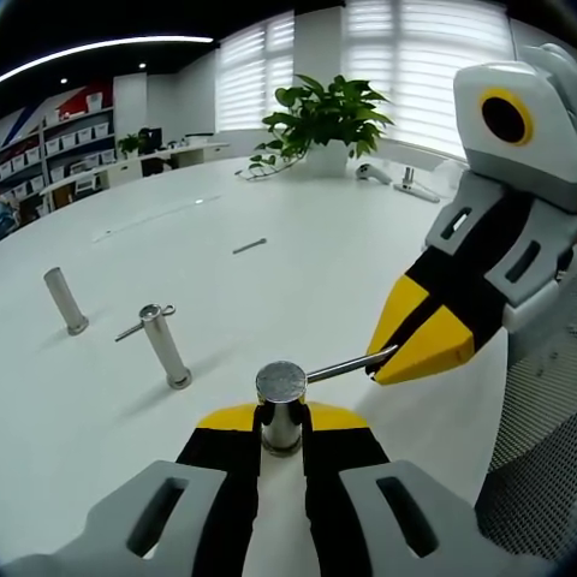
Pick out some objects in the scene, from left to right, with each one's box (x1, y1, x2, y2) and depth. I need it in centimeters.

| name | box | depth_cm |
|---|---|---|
| green potted plant | [119, 133, 141, 159] | 233.3 |
| green potted plant | [249, 75, 393, 178] | 62.2 |

